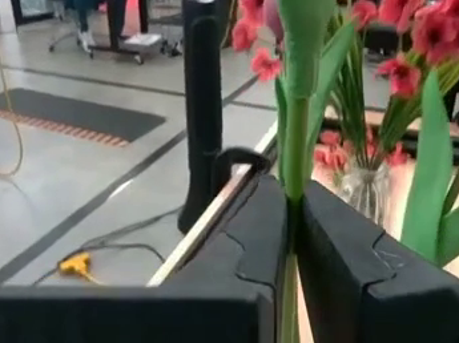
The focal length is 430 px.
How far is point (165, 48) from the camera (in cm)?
417.6
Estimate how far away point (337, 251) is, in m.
0.069
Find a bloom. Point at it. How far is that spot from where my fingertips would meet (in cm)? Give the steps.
Where the fingertips would meet: at (291, 196), depth ~ 11.0 cm
Bloom: at (405, 75), depth ~ 28.7 cm
Ahead = object depth - fingertip depth = 28.7 - 11.0 = 17.7 cm
Right of the fingertips ~ 9.2 cm
Down from the fingertips ~ -5.0 cm
Straight-line distance = sqrt(ahead**2 + right**2 + down**2) = sqrt(17.7**2 + 9.2**2 + (-5.0)**2) = 20.6 cm
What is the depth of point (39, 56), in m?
4.248
